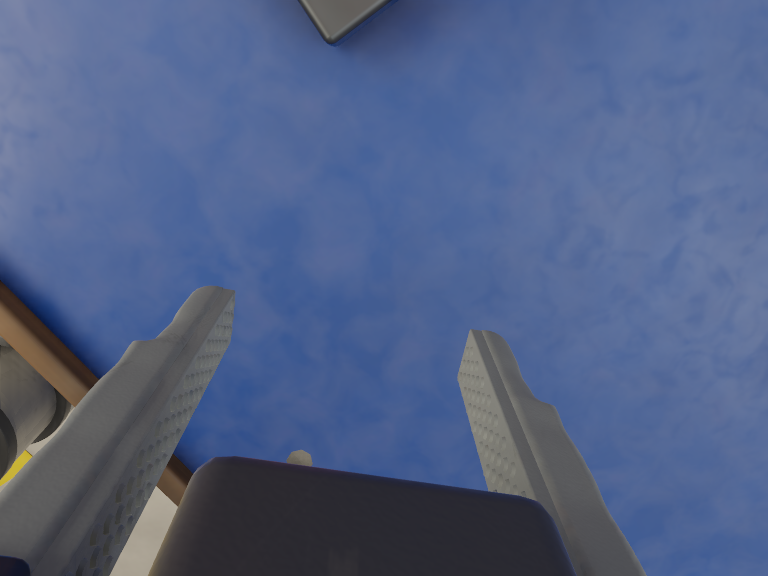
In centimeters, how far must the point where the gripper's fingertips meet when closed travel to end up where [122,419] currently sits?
7.8

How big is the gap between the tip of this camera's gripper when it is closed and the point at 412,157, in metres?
0.331

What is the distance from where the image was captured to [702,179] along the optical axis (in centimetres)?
48.5

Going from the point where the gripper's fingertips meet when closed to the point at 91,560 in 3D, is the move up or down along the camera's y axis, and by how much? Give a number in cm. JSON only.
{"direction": "down", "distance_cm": 2.4}

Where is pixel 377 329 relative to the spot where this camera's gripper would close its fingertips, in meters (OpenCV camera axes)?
(0.004, 0.025, 0.361)

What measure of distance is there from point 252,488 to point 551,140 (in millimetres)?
471

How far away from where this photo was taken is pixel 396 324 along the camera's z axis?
0.527 metres

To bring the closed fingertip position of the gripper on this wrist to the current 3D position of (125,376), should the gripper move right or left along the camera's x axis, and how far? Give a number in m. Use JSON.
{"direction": "left", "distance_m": 0.040}

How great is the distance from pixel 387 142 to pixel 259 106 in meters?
0.106

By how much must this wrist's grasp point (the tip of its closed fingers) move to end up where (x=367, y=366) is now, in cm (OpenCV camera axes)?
(-0.6, 6.1, 37.5)

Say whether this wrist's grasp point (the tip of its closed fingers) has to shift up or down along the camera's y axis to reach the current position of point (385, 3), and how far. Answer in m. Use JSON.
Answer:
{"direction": "up", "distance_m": 0.208}

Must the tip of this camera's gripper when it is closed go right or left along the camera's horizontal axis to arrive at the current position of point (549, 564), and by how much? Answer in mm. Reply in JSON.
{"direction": "right", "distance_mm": 22}

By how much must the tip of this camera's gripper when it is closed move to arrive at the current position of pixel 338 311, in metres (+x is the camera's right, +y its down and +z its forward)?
(-0.032, 0.008, 0.354)

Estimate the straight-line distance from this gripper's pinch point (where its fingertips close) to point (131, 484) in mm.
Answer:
84

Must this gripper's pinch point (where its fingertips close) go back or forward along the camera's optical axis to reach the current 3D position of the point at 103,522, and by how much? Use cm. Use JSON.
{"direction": "back", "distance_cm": 8.5}

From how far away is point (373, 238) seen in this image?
1.633 ft

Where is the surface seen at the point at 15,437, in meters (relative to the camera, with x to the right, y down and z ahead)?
(-0.402, 0.163, 0.625)

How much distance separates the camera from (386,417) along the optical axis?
56.3cm

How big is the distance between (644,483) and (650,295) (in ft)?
0.699

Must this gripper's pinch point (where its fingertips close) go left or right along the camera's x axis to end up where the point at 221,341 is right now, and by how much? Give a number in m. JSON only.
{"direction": "left", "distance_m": 0.032}
